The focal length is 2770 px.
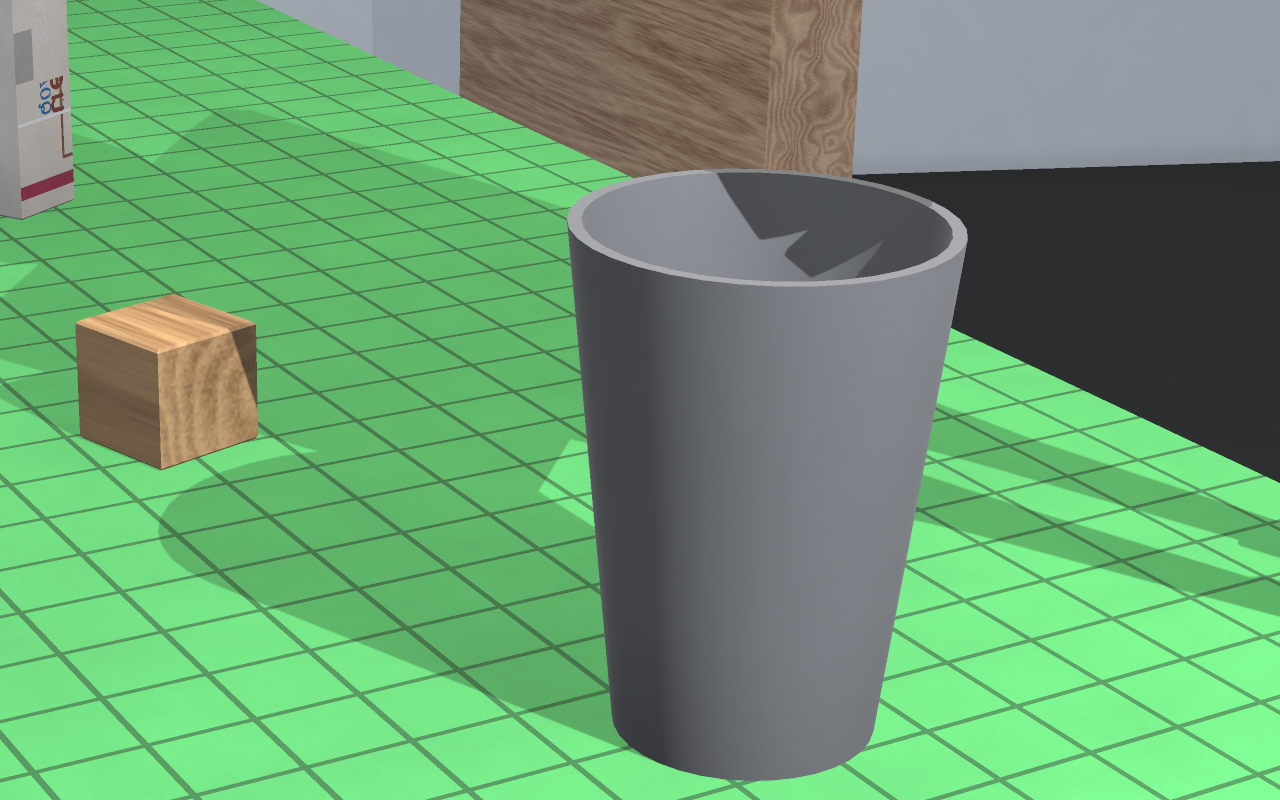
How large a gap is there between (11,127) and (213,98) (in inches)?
6.98

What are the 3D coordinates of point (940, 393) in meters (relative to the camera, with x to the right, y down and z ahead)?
(0.087, -0.002, 0.805)

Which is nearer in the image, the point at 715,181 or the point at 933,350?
the point at 933,350

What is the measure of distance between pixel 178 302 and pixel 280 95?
0.359 metres

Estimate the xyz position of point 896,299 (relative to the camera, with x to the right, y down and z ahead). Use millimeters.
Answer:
(50, -20, 541)

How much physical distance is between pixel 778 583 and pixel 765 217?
0.295ft

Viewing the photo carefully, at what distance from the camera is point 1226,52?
4251mm

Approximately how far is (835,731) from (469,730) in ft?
0.261

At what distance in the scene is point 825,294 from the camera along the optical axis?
0.533 metres

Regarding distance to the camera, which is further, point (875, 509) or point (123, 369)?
point (123, 369)

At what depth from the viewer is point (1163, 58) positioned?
4232 mm

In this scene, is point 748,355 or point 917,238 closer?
point 748,355

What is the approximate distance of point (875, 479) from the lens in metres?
0.559

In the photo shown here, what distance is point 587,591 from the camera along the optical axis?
2.194ft

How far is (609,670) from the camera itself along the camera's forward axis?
598mm

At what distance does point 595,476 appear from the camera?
22.74 inches

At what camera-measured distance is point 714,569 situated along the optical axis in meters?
0.560
